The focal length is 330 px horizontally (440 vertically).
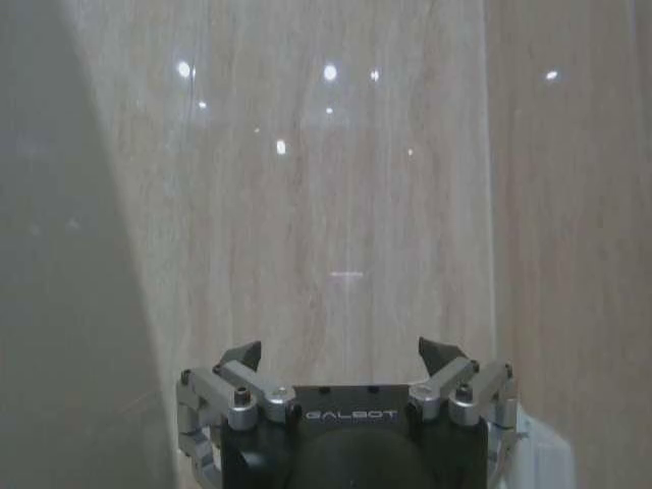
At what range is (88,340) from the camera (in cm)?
48.7

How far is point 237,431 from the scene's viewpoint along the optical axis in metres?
0.12
